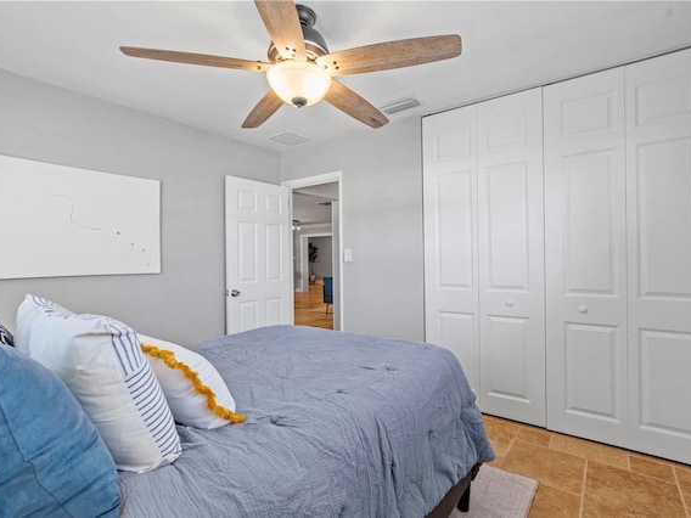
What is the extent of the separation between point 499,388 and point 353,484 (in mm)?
2190

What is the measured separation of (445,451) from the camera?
153cm

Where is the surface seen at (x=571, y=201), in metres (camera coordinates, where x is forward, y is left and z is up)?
(2.52, -1.58, 0.40)

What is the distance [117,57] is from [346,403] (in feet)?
8.16

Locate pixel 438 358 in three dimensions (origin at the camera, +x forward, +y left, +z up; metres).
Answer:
(1.74, -0.45, -0.48)

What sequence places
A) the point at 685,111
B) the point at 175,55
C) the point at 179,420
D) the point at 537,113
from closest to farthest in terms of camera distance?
the point at 179,420
the point at 175,55
the point at 685,111
the point at 537,113

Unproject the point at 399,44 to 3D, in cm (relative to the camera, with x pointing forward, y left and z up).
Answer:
(151, -23, 89)

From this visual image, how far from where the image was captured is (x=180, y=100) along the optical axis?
289 centimetres

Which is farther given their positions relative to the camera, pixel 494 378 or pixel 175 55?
pixel 494 378

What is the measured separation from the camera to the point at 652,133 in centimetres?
224

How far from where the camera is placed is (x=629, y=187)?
7.59 ft

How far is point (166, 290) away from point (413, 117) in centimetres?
266

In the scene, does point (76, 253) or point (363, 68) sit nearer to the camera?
point (363, 68)

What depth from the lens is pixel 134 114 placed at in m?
3.05

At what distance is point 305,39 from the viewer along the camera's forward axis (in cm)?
175

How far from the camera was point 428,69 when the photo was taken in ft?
8.02

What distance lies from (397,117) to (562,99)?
50.7 inches

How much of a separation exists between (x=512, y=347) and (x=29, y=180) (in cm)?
362

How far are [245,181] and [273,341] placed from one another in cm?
212

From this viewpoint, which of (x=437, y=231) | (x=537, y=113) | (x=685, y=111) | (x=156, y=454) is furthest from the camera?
(x=437, y=231)

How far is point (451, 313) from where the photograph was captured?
3.06 metres

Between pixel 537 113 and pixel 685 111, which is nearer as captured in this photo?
pixel 685 111

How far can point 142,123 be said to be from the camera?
311 centimetres
